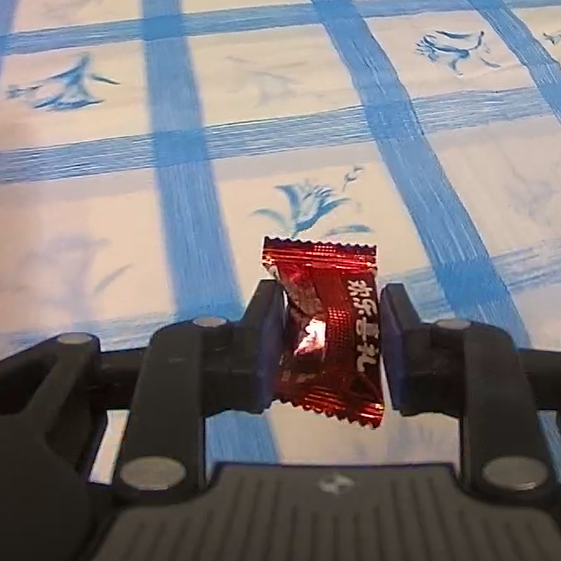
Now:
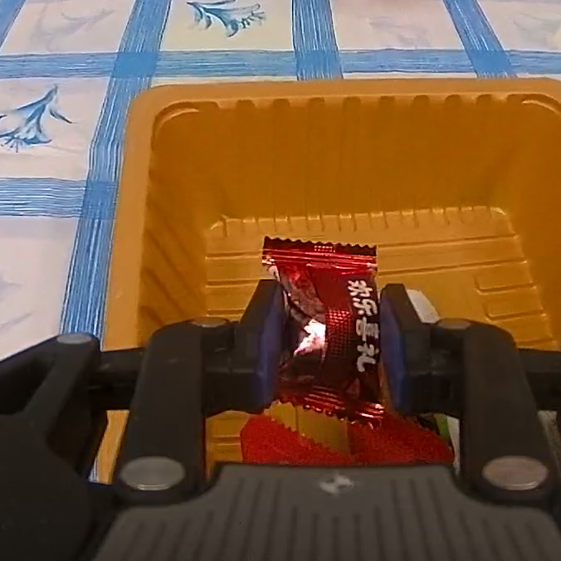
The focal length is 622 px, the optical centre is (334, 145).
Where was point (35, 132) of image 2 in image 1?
out of view
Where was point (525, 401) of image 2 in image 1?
on the gripper
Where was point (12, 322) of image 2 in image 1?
out of view
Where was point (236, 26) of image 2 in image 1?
out of view
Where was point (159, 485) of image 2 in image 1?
on the gripper
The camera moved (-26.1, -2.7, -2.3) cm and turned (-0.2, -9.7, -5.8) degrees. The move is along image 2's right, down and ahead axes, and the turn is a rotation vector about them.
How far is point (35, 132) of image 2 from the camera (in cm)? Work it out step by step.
In image 1: out of view, so can't triangulate
Depth ≈ 33.3 cm
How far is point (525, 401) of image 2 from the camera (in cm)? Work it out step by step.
In image 1: it moves with the camera, so can't triangulate
Depth ≈ 7.5 cm
